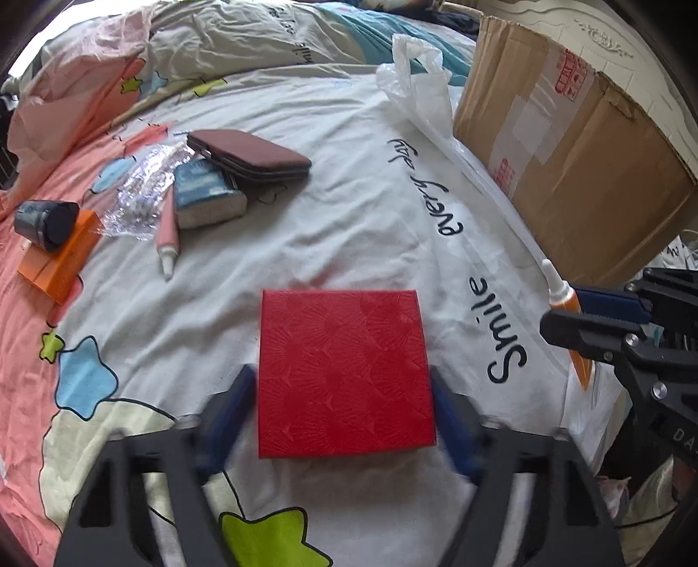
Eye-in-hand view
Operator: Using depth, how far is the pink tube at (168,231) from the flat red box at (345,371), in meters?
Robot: ~0.137 m
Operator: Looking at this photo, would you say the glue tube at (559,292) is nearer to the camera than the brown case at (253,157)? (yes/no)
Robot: yes
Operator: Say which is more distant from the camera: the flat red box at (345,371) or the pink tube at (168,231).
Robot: the pink tube
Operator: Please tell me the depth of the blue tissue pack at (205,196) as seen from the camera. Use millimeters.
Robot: ~140 mm
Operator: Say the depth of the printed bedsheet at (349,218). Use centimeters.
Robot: ~16.6 cm
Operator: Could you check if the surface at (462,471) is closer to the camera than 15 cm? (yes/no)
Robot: yes
